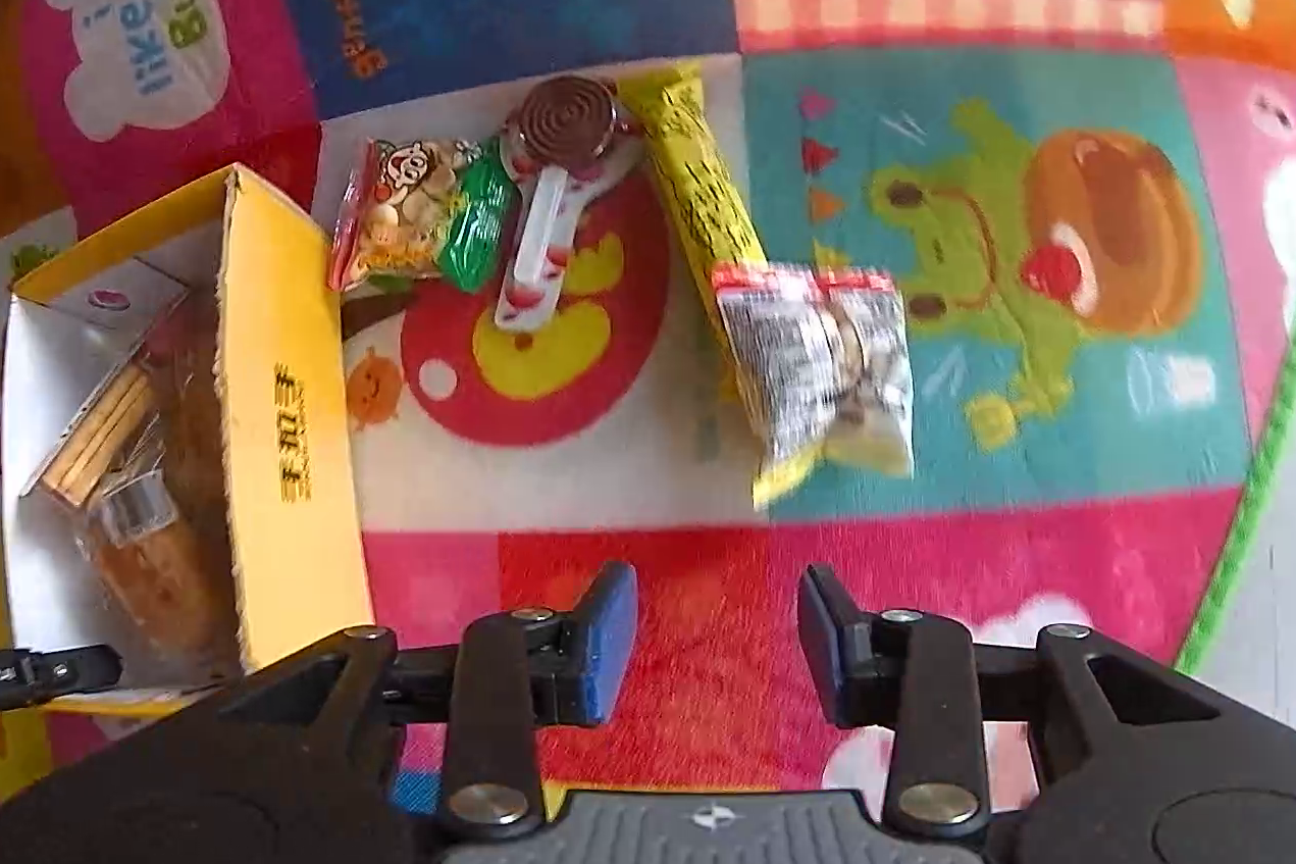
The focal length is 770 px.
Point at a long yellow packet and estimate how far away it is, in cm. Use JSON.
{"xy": [689, 170], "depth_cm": 26.9}
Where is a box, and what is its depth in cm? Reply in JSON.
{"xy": [151, 257], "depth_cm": 24.9}
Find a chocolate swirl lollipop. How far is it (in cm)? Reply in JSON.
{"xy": [564, 123], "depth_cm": 28.5}
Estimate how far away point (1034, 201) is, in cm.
27.5
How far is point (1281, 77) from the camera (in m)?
0.268
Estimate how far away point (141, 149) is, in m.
0.310
